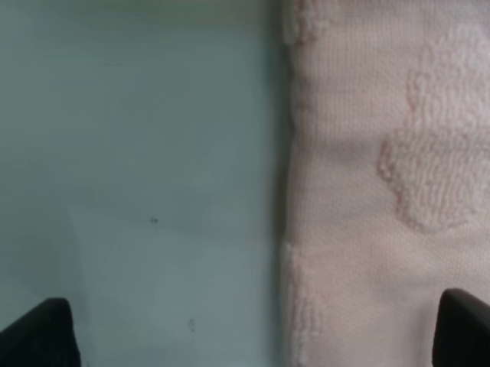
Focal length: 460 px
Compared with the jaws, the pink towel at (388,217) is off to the right.
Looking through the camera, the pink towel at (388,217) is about 12.0 centimetres away.
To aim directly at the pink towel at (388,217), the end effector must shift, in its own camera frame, up.
